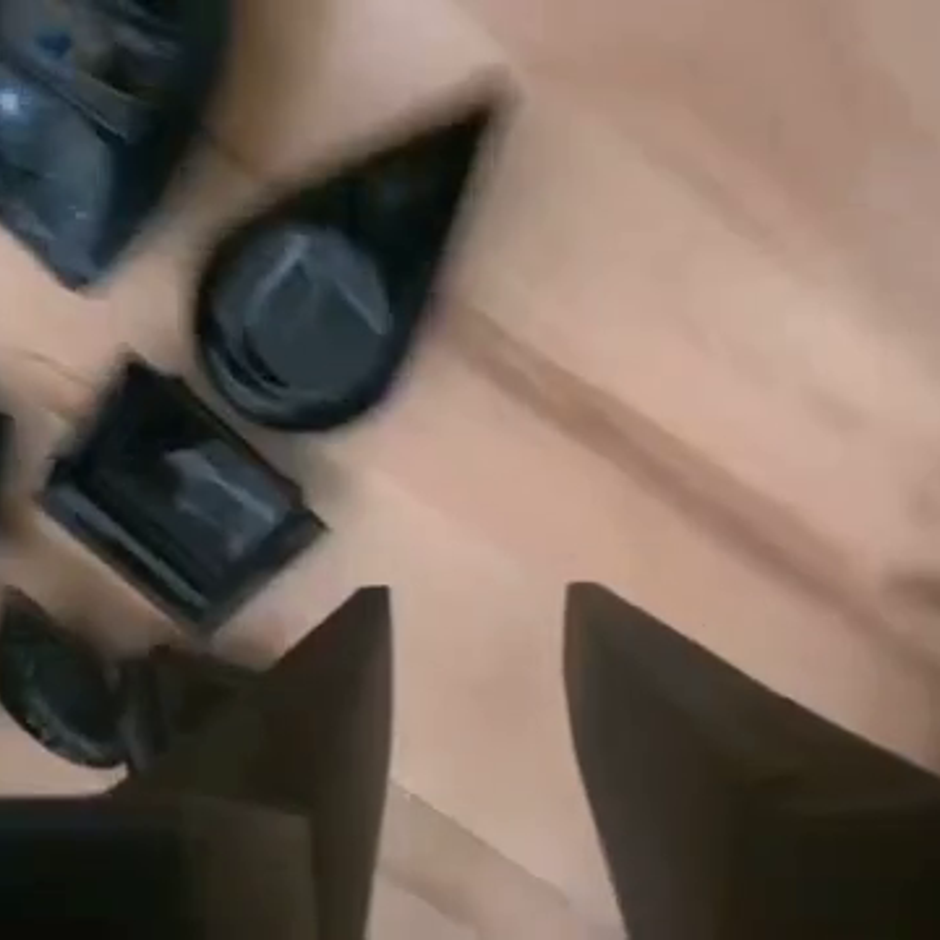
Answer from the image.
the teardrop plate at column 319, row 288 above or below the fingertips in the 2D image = Above.
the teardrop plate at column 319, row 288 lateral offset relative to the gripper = 2.8 cm to the left.
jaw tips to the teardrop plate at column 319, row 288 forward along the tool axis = 7.9 cm.
